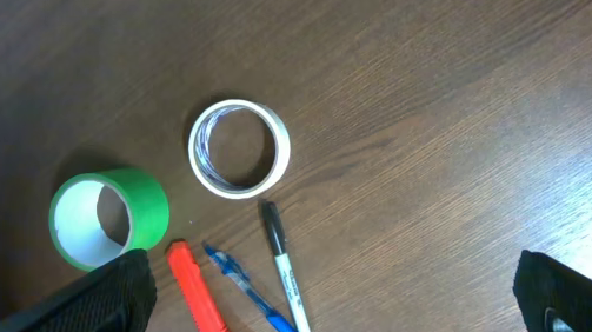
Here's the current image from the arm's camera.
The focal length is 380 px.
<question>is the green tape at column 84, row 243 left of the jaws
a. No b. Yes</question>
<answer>b</answer>
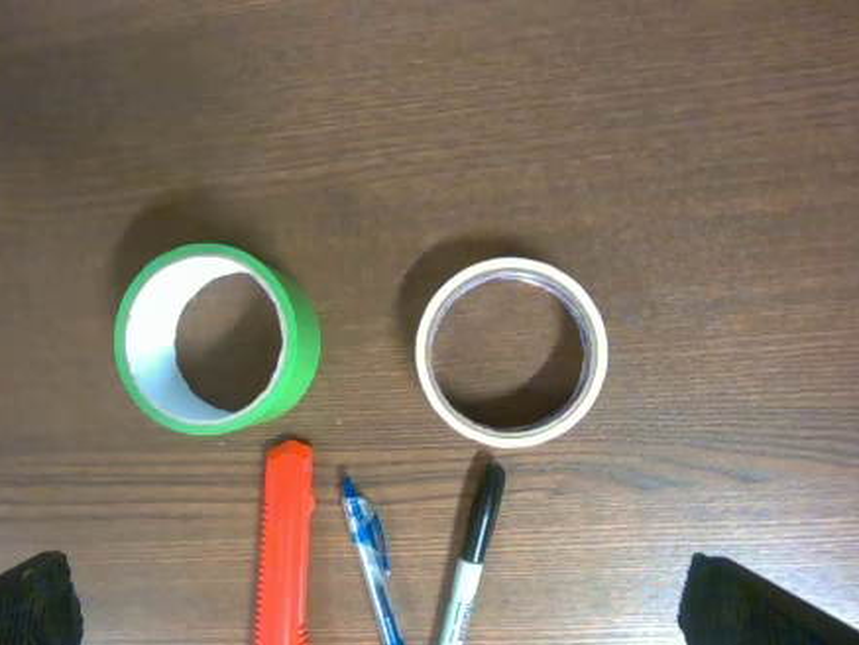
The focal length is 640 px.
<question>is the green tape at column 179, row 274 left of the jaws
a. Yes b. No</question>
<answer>a</answer>
